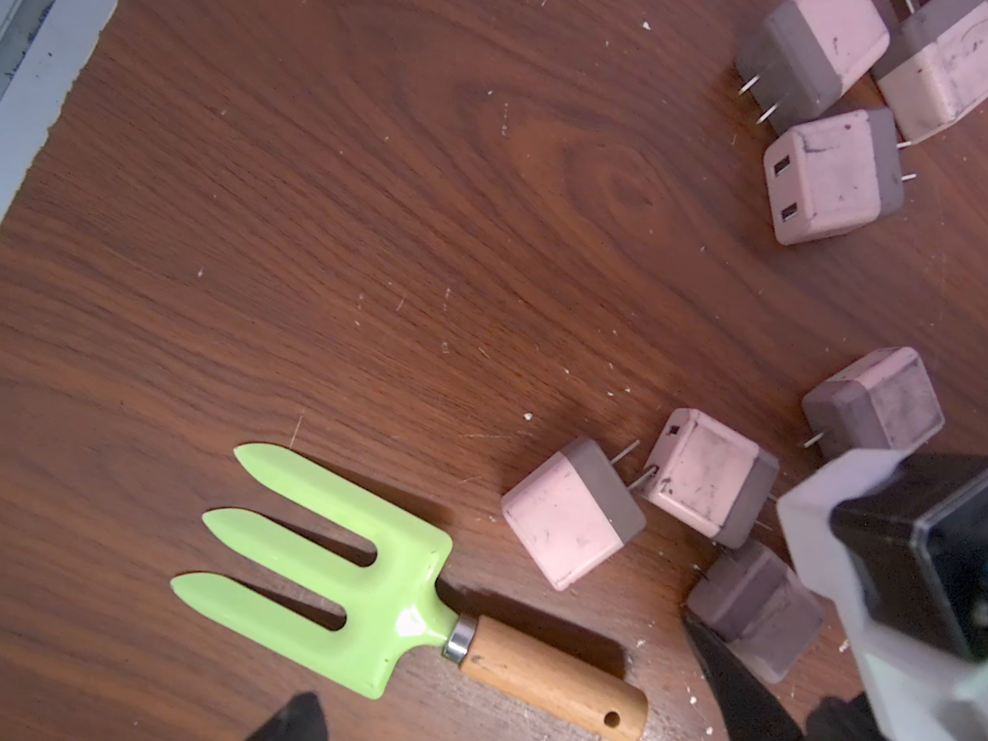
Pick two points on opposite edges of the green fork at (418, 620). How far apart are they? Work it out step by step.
Real size ≈ 19.1 cm
Edge pixels: (206, 512), (641, 734)
Apparent size = sqrt((641 - 206)^2 + (734 - 512)^2) = 488 px
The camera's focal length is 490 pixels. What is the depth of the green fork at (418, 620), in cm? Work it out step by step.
Depth = focal length * real size / apparent size = 490 * 19.1 / 488 = 19.2 cm
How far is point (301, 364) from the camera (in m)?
0.195
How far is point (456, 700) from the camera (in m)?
0.214
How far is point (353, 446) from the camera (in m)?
0.200
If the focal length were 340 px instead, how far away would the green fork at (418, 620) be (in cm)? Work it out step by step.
Depth = focal length * real size / apparent size = 340 * 19.1 / 488 = 13.3 cm
